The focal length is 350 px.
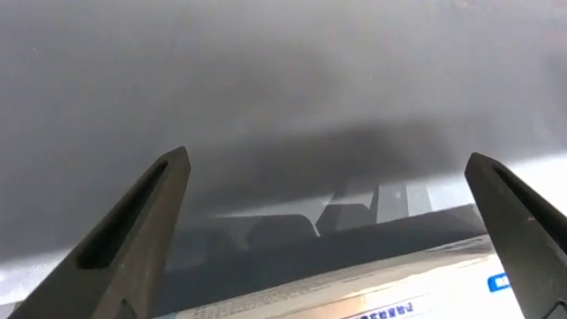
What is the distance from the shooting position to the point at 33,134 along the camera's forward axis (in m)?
0.15

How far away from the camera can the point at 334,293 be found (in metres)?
0.14

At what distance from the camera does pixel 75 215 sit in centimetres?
14.4

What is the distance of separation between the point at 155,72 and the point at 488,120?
0.17 metres

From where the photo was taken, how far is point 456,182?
0.17 meters

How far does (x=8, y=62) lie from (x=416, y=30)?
0.20m

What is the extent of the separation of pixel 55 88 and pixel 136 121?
0.04 metres

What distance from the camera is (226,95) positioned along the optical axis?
0.550 ft

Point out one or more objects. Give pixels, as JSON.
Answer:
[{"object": "box", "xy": [369, 314]}]

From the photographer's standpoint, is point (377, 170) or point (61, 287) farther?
point (377, 170)

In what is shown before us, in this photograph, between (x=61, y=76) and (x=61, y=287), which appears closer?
(x=61, y=287)

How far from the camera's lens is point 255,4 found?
0.604 ft

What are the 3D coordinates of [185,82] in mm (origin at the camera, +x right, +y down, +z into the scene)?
(-44, -35, 166)

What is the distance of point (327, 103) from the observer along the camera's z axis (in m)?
0.17

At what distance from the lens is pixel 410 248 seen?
6.54 inches

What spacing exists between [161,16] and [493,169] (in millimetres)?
155

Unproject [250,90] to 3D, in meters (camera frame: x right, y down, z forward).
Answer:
(-0.015, -0.032, 0.170)
